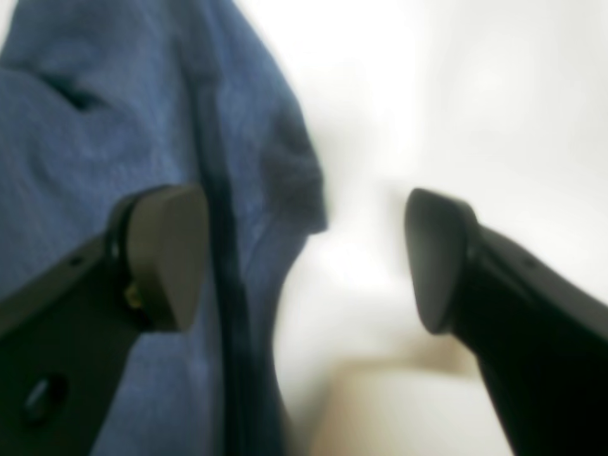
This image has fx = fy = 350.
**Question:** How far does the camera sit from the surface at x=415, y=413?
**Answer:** approx. 17.4 centimetres

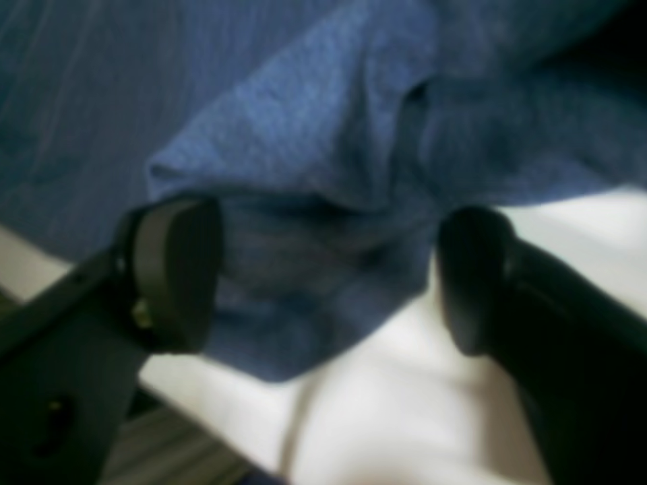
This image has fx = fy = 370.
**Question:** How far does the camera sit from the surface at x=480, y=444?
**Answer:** approx. 13.0 centimetres

